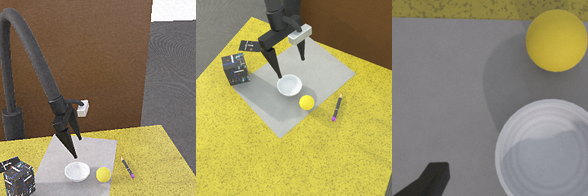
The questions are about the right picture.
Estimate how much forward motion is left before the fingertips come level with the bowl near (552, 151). Approximately 10.2cm
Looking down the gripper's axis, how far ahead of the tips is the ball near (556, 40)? Approximately 9.0cm
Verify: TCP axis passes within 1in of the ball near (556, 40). No
